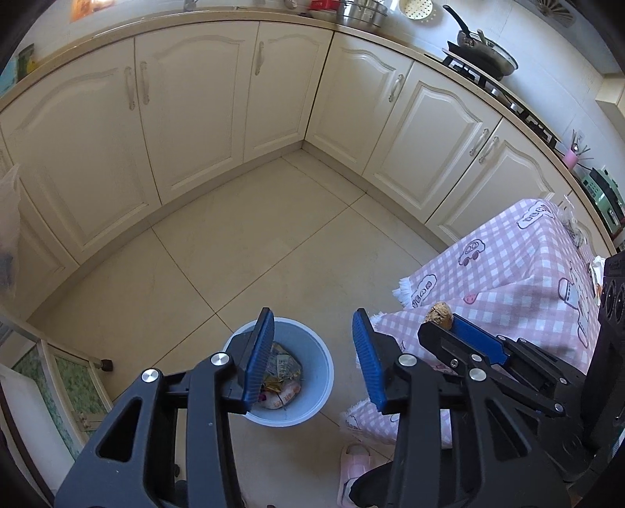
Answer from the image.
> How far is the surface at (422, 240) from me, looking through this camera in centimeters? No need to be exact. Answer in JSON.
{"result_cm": 118}
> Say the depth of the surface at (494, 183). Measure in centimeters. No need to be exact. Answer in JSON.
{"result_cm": 75}
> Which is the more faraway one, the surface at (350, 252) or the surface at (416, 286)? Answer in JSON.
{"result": "surface at (350, 252)"}
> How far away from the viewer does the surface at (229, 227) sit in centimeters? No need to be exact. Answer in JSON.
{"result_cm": 94}
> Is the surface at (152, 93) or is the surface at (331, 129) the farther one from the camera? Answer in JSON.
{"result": "surface at (331, 129)"}
